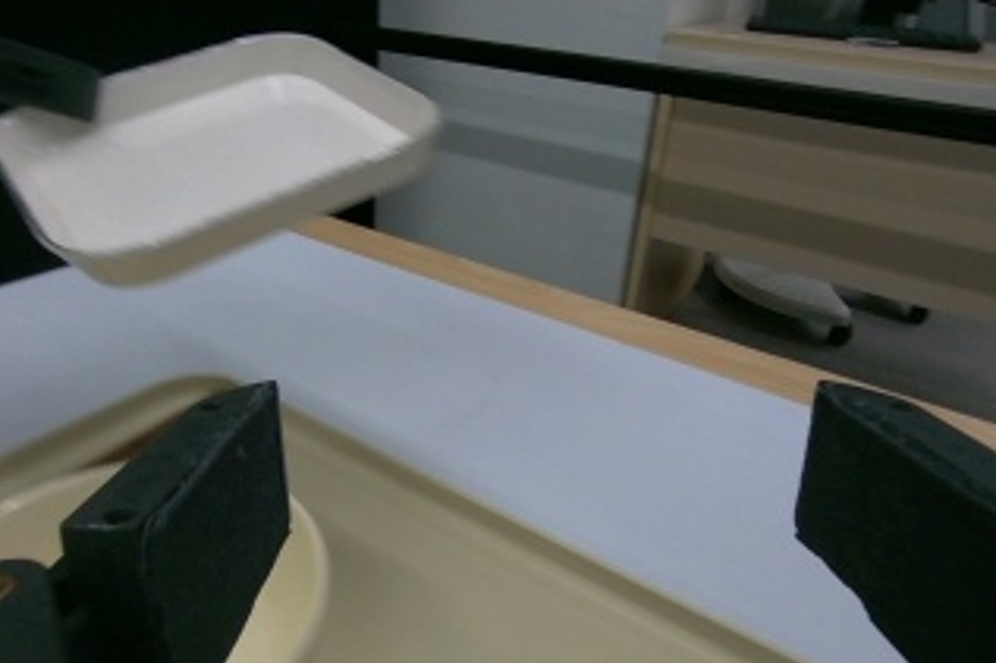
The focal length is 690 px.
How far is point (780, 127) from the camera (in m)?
1.289
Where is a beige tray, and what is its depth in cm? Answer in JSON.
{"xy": [498, 652], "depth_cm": 26.2}
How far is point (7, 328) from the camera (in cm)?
45.3
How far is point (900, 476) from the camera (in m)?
0.077
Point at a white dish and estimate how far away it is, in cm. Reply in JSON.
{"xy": [249, 133], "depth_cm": 31.3}
